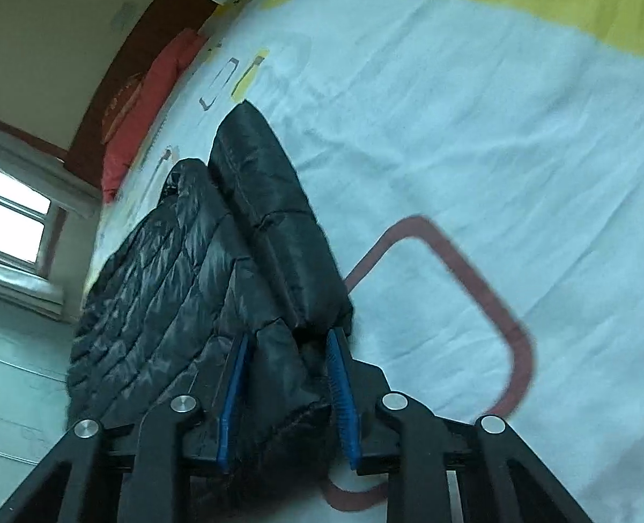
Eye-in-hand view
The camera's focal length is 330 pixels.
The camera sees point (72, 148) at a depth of 147 cm.
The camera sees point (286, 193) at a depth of 17 cm.
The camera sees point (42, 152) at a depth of 139 cm.
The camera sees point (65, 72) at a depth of 122 cm.
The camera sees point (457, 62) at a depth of 14 cm.
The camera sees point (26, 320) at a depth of 182 cm.
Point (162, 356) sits 18 cm from the camera.
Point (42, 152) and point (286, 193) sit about 214 cm from each other.
